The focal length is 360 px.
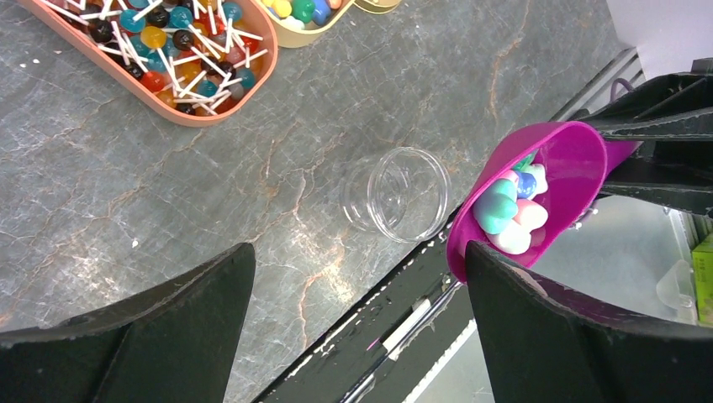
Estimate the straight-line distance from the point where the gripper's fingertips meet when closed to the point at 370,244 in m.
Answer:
0.211

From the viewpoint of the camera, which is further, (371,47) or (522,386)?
(371,47)

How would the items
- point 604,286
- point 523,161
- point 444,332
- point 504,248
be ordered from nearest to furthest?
point 504,248
point 523,161
point 444,332
point 604,286

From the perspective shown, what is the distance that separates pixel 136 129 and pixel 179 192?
5.3cm

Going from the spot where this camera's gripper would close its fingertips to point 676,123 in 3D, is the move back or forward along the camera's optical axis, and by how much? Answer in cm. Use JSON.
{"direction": "forward", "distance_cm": 2.8}

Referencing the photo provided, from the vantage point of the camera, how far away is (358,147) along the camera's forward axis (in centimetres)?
35.1

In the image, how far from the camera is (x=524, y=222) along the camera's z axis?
6.78 inches

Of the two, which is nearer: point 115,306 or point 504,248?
point 115,306

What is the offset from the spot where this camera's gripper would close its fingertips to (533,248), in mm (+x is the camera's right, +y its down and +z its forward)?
(86, 4, 28)

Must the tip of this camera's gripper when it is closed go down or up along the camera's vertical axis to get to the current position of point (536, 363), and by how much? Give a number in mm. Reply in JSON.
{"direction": "down", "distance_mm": 21}

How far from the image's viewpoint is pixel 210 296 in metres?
0.105

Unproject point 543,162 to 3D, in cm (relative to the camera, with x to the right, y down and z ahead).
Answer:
(10.1, -2.2, 20.1)

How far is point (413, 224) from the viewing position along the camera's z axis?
1.265 feet

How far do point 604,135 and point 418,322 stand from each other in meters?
0.263

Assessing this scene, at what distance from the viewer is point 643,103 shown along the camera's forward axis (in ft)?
0.694

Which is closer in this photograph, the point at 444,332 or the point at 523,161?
the point at 523,161

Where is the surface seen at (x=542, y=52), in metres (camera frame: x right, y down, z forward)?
(0.247, -0.206, 0.494)

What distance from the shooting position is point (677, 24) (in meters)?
0.560

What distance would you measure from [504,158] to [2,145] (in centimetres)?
29.4

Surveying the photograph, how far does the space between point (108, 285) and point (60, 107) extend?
0.124m

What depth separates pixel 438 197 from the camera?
0.402 meters

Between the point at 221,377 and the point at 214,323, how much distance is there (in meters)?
0.020

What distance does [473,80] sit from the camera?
427 mm

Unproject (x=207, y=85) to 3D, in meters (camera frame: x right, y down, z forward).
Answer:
(-0.115, -0.087, 0.268)

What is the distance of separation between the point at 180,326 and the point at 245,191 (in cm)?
22.0

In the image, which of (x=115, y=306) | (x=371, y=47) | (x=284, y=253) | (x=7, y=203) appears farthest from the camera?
(x=371, y=47)

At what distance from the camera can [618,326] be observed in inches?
2.56
